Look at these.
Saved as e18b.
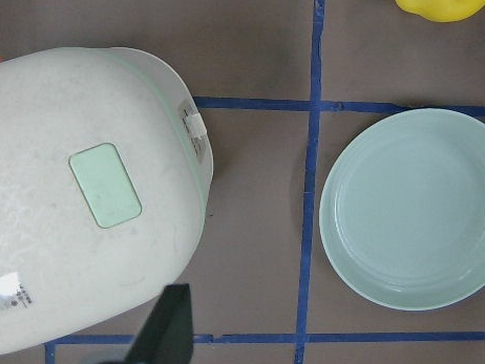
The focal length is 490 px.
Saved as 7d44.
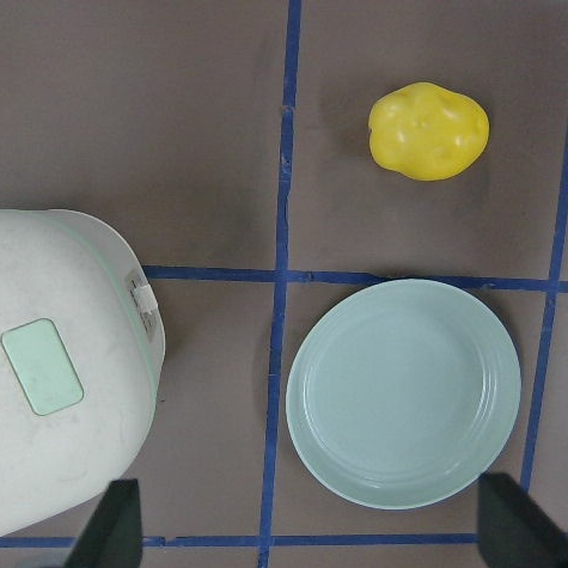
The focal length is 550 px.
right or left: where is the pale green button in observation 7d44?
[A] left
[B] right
[A] left
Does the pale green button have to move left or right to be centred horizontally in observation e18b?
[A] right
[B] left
[A] right
